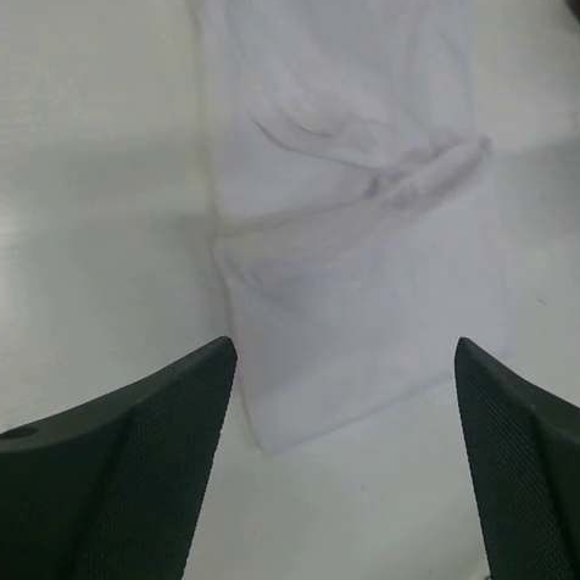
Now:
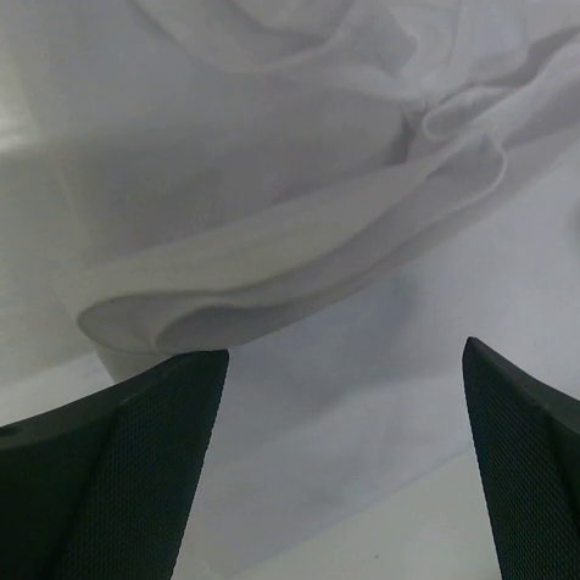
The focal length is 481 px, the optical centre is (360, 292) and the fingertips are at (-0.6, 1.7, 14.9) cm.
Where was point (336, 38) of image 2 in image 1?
[341, 137]
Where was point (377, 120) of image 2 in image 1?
[359, 177]
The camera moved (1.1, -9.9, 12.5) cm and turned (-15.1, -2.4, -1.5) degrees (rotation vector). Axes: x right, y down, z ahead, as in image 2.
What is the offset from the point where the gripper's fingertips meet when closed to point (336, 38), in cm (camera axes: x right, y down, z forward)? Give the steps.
In image 1: (341, 137)
Lens distortion: small
Without the rotation = (341, 137) rotated by (15.1, 2.4, 1.5) degrees = (367, -20)
Shift in y = -20 - 38 = -58 px
Pixels from centre = -20 - 292 = -312 px
Depth = (focal length * move down - pixels from centre * move ahead) / shift = (481 * (-9.9) - (-312) * 12.5) / (-58) = (-4761.9 - (-3900)) / (-58) = -861.9 / (-58) = 14.9 cm
Right of the camera = (x - centre x) * depth / focal length = (336 - 360) * 14.9 / 481 = -0.7 cm
Down from the camera = (y - centre y) * depth / focal length = (38 - 292) * 14.9 / 481 = -7.9 cm
Offset = (right, down, depth) - fingertips = (-0.7, -7.9, 14.9) - (-0.6, 1.7, 14.9) = (-0.1, -9.6, 0.0) cm
Between the fingers? no
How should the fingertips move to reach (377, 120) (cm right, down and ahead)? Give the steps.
In image 1: (359, 177)
Lens distortion: small
Without the rotation = (359, 177) rotated by (15.1, 2.4, 1.5) degrees = (385, 30)
Shift in y = 30 - 120 = -90 px
Pixels from centre = 30 - 292 = -262 px
Depth = (focal length * move down - pixels from centre * move ahead) / shift = (481 * (-9.9) - (-262) * 12.5) / (-90) = (-4761.9 - (-3275)) / (-90) = -1486.9 / (-90) = 16.5 cm
Right of the camera = (x - centre x) * depth / focal length = (377 - 360) * 16.5 / 481 = 0.6 cm
Down from the camera = (y - centre y) * depth / focal length = (120 - 292) * 16.5 / 481 = -5.9 cm
Offset = (right, down, depth) - fingertips = (0.6, -5.9, 16.5) - (-0.6, 1.7, 14.9) = (1.2, -7.6, 1.6) cm
Between the fingers? no
